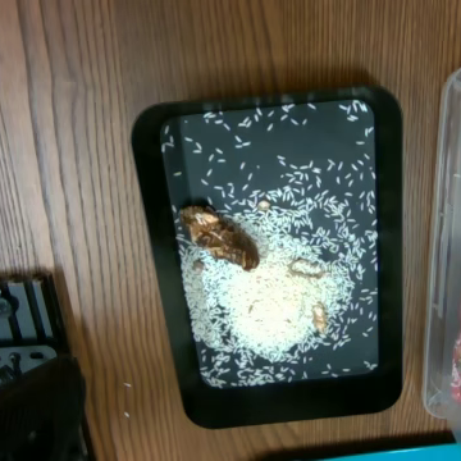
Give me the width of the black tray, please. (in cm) 20.6 cm
